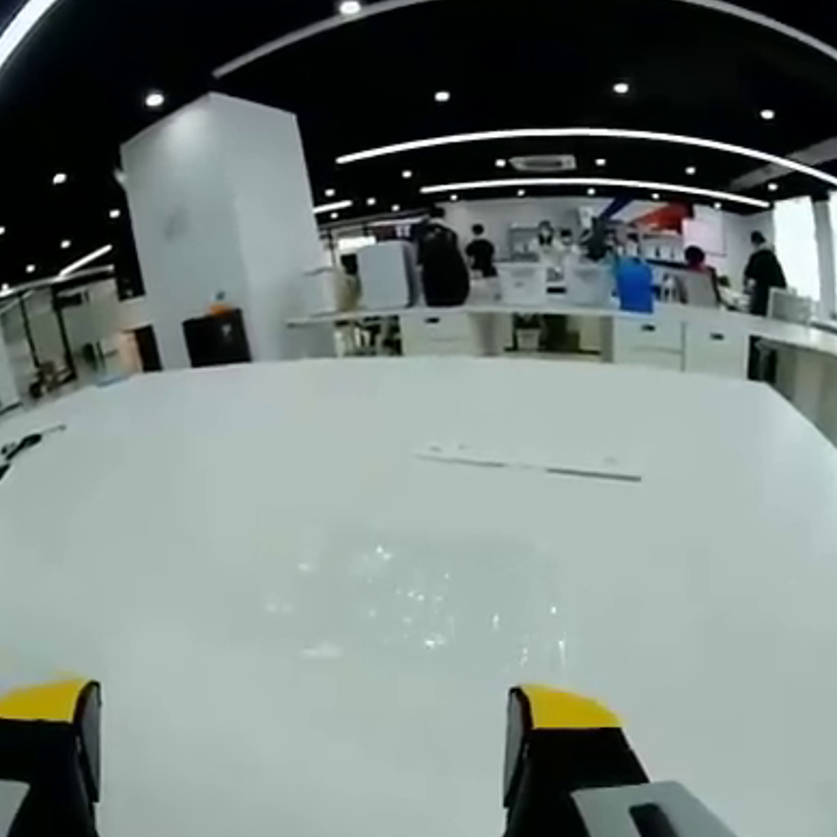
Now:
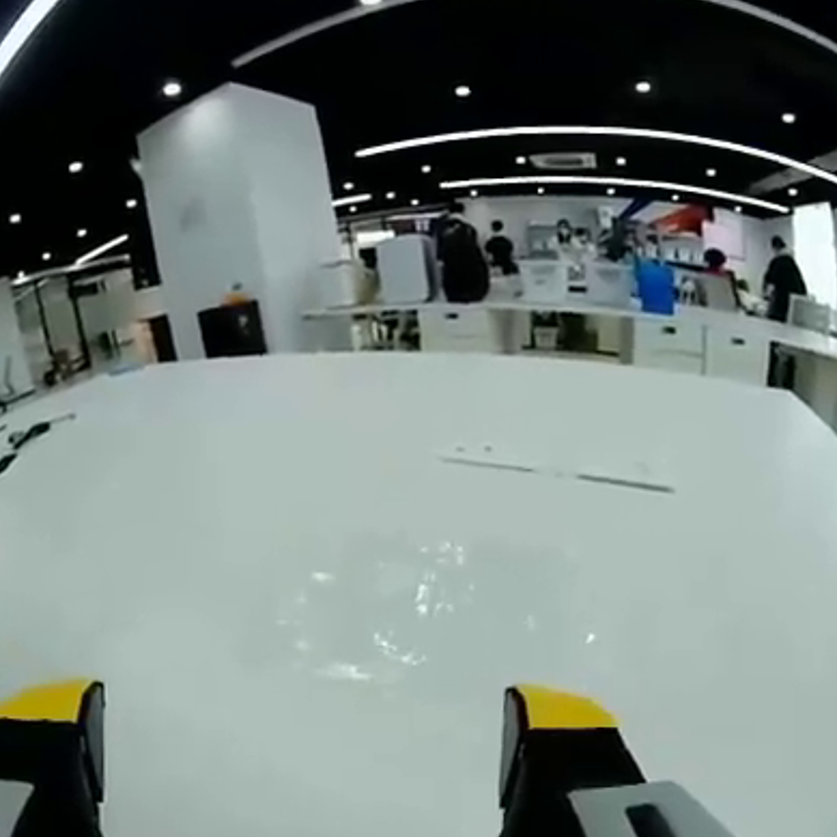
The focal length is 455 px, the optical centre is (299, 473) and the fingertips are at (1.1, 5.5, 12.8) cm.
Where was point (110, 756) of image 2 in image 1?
[107, 755]
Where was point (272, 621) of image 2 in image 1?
[261, 619]
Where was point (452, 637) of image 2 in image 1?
[436, 631]
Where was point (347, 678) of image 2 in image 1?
[336, 674]
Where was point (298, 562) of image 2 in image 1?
[284, 563]
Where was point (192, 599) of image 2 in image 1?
[186, 598]
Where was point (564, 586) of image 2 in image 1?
[542, 579]
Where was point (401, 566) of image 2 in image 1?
[385, 565]
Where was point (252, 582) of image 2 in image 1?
[243, 582]
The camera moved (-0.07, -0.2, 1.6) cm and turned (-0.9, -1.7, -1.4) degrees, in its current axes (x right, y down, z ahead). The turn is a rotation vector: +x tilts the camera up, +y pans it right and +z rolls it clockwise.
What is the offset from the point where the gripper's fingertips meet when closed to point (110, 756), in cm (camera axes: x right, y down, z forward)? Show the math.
Match in image 1: (107, 755)
Lens distortion: too large to triangulate
Depth by eye ~ 22.3 cm
Right of the camera ~ -11.6 cm
Down from the camera ~ 17.5 cm
From the fingertips = (right, down, depth) - fingertips = (-11.6, 17.5, 22.3) - (1.1, 5.5, 12.8) = (-12.7, 12.0, 9.5) cm
Between the fingers? no
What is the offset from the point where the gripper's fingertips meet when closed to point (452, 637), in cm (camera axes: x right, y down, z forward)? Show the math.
Match in image 1: (436, 631)
Lens distortion: too large to triangulate
Depth by eye ~ 27.8 cm
Right of the camera ~ 10.2 cm
Down from the camera ~ 11.0 cm
From the fingertips = (right, down, depth) - fingertips = (10.2, 11.0, 27.8) - (1.1, 5.5, 12.8) = (9.1, 5.5, 15.0) cm
Between the fingers? no
